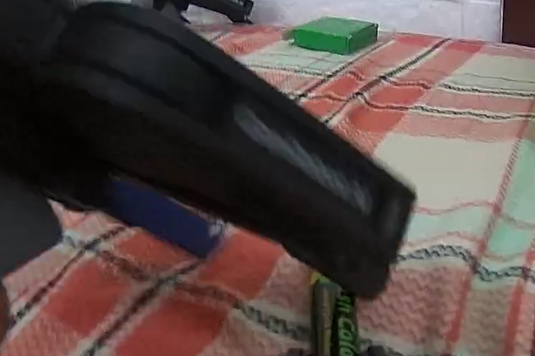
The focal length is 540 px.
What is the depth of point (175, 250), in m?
0.229
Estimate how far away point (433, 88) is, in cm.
37.8
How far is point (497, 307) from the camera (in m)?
0.181
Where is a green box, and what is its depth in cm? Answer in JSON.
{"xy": [328, 34], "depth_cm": 47.3}
